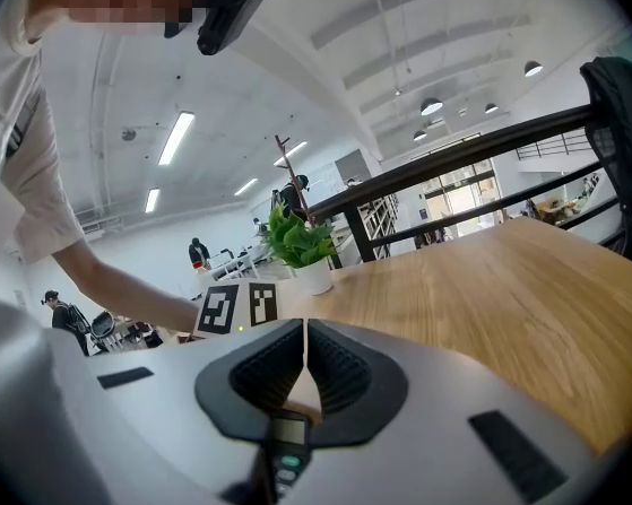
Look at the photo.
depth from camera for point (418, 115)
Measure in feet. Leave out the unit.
16.3
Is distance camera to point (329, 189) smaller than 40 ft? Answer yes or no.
Yes.
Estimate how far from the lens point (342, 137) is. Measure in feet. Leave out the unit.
15.8
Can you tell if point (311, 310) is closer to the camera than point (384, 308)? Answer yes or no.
No.
